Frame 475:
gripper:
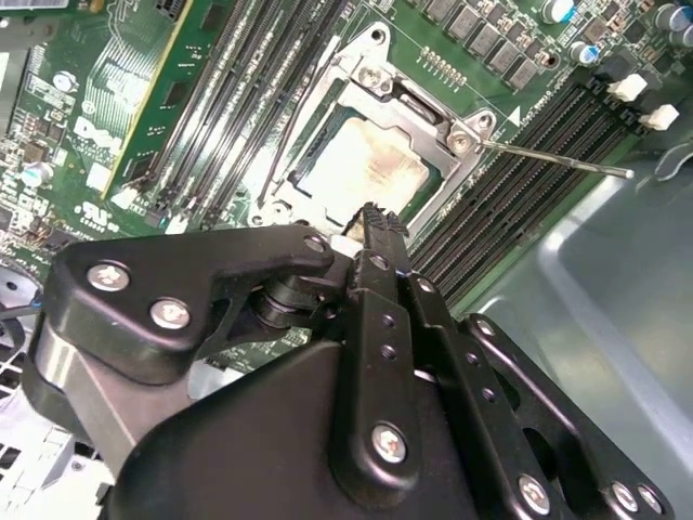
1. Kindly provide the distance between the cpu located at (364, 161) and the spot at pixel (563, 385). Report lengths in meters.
0.117 metres
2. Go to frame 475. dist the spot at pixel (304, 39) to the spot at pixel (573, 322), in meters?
0.153 metres
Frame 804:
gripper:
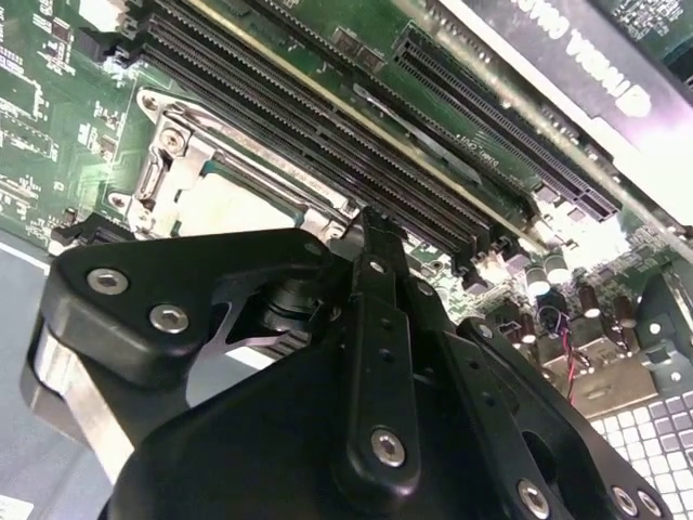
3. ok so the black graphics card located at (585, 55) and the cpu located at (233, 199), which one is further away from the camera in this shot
the cpu
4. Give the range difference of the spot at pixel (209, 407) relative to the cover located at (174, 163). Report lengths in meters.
-0.094 metres
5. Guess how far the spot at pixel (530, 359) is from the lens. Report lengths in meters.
0.199 metres
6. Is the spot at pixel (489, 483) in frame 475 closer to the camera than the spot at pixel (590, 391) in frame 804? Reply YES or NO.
YES
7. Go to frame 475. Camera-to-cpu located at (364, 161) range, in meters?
0.180 metres
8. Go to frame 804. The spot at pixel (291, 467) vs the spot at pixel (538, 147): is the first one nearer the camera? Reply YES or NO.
YES
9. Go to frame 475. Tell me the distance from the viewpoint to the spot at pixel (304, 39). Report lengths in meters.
0.161 metres
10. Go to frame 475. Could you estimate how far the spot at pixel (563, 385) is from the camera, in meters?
0.163 metres
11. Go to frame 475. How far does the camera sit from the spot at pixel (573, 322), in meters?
0.173 metres
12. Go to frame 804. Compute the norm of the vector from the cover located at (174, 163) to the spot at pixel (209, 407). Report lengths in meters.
0.118 metres
